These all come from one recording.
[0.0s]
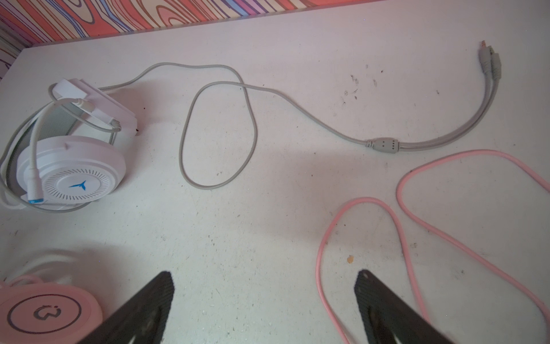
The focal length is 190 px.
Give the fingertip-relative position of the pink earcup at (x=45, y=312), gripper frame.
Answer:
Left 8.9in, down 5.0in, forward 2.2in.
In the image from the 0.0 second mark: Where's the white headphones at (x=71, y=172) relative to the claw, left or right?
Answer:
Left.
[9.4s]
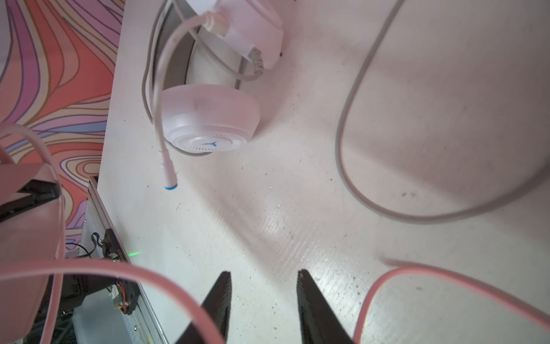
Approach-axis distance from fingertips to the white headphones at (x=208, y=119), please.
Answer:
Approx. 3.6in.
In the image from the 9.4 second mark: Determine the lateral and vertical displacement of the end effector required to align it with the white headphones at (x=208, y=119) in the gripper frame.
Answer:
Left 1.6in, up 2.1in.
